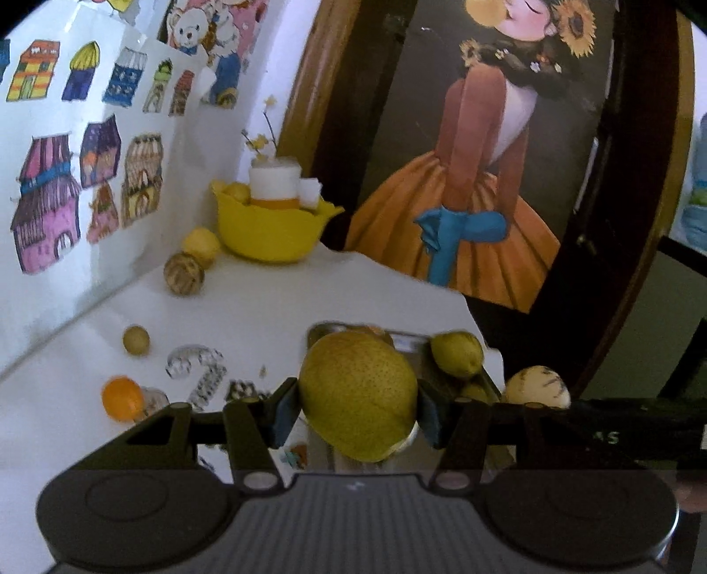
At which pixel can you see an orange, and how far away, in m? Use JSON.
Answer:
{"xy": [122, 398], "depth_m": 0.178}

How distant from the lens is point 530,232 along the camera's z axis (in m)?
0.80

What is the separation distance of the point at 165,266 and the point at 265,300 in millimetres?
133

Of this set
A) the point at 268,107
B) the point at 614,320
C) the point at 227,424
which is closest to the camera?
the point at 227,424

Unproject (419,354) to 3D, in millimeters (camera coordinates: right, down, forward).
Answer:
(75, 57, 379)

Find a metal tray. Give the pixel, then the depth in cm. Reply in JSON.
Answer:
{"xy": [411, 342], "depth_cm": 38.4}

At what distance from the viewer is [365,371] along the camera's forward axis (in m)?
0.12

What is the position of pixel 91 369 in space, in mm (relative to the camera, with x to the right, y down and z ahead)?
(-223, 54, 205)

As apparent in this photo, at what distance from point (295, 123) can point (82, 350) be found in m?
0.51

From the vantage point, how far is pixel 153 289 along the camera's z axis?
33.9cm

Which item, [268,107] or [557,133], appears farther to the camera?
[557,133]

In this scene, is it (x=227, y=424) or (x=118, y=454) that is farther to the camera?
(x=227, y=424)

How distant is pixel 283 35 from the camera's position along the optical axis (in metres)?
0.46

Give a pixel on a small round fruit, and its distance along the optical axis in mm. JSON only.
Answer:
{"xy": [136, 340], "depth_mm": 239}

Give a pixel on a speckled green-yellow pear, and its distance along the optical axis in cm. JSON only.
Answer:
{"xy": [358, 393], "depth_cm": 12.1}

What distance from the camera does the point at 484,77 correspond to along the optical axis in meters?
0.63

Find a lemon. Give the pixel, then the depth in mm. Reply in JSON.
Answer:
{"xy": [201, 245], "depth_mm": 406}

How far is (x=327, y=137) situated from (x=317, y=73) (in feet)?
0.81

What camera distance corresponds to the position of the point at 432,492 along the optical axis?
0.06 metres

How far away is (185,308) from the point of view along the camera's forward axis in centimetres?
33.1

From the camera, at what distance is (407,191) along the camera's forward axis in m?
0.79

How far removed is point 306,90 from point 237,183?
0.734 ft

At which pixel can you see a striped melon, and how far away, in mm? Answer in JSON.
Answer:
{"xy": [184, 274], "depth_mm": 335}
